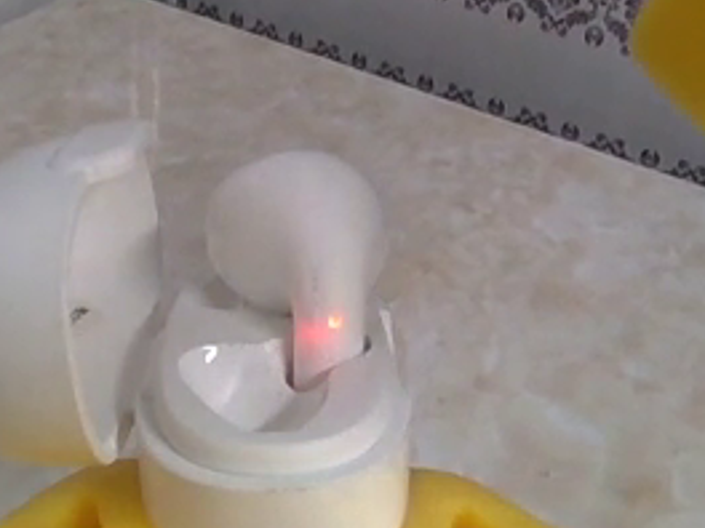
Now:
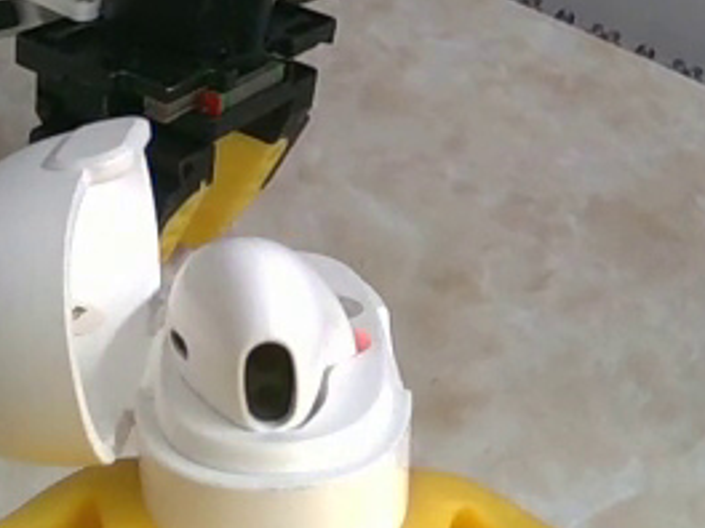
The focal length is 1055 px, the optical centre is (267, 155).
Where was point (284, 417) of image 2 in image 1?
moved
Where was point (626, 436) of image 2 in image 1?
out of view
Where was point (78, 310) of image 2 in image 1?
moved
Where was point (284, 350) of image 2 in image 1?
moved
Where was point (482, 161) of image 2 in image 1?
[661, 356]
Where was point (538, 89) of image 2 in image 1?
out of view
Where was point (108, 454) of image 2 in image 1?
on the gripper
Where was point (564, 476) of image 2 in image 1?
out of view
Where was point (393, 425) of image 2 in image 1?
on the gripper
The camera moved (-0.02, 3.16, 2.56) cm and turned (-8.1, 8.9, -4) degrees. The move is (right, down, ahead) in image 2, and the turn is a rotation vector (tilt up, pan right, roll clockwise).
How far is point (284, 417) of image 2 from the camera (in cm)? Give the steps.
Match in image 1: it moved, so can't triangulate
Estimated depth ≈ 7.1 cm
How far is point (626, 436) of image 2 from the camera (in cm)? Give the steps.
Match in image 1: out of view, so can't triangulate
Estimated depth ≈ 41.2 cm
